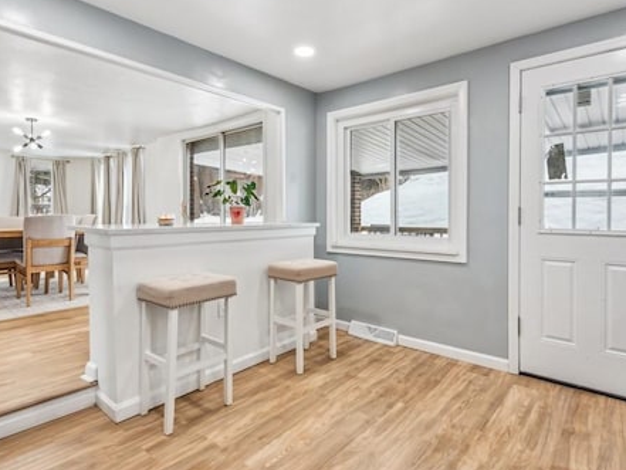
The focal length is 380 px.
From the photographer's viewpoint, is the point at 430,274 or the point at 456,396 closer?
the point at 456,396

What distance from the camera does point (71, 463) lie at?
176 cm

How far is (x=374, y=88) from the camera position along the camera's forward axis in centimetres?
336

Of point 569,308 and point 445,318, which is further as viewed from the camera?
point 445,318

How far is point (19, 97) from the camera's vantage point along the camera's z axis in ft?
13.0

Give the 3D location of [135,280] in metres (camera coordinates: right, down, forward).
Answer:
(-0.99, 0.25, 2.17)

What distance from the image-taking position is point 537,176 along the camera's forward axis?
2.53 metres

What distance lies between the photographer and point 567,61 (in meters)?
2.38

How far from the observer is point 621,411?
220 cm

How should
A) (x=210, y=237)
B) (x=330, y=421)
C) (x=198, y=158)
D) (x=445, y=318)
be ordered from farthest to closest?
1. (x=198, y=158)
2. (x=445, y=318)
3. (x=210, y=237)
4. (x=330, y=421)

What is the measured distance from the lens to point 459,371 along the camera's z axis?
2.75m

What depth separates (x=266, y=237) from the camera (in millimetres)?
2926

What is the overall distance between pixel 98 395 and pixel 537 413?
247cm

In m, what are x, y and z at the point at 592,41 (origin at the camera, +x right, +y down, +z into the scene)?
(1.72, -1.19, 2.28)

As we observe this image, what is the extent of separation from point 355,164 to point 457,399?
2.15 metres

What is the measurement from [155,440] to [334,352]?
4.48 ft

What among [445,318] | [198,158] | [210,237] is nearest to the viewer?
[210,237]

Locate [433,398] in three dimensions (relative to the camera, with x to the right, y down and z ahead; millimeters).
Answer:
(729, 978, 2375)

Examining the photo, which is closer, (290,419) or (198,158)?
(290,419)

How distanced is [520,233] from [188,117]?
3834 millimetres

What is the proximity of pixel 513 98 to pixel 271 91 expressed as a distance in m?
1.90

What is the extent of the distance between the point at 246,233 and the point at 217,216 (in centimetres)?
250

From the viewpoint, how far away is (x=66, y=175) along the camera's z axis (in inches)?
315
